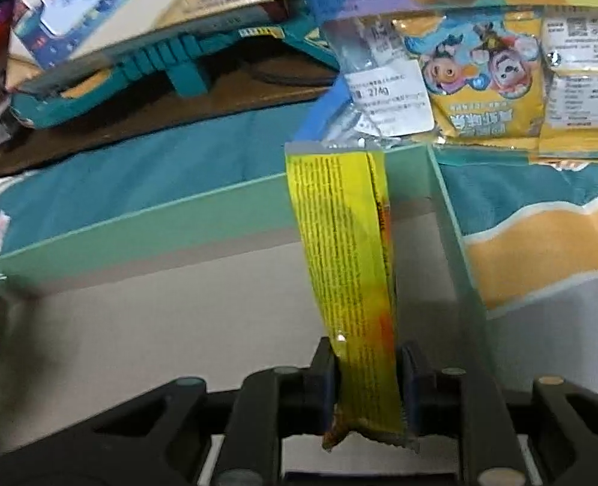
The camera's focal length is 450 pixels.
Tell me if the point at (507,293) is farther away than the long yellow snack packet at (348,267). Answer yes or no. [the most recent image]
Yes.

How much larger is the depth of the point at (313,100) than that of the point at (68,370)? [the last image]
Approx. 9.6cm.

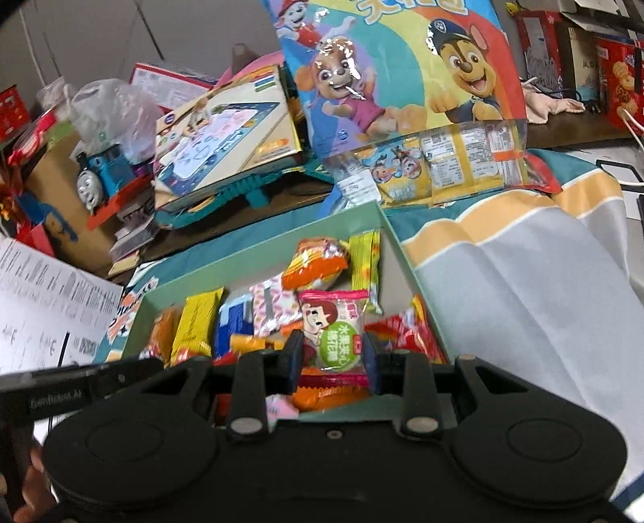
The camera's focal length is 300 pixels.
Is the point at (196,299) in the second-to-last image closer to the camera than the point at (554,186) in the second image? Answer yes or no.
Yes.

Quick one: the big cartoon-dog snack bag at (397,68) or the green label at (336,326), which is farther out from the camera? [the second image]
The big cartoon-dog snack bag.

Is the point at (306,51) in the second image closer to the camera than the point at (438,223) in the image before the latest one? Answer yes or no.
No.

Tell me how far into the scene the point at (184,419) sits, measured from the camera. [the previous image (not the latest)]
Approx. 7.7cm.

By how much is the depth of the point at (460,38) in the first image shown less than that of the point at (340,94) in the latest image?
12.8cm.

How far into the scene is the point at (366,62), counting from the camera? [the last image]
Approx. 34.3cm.

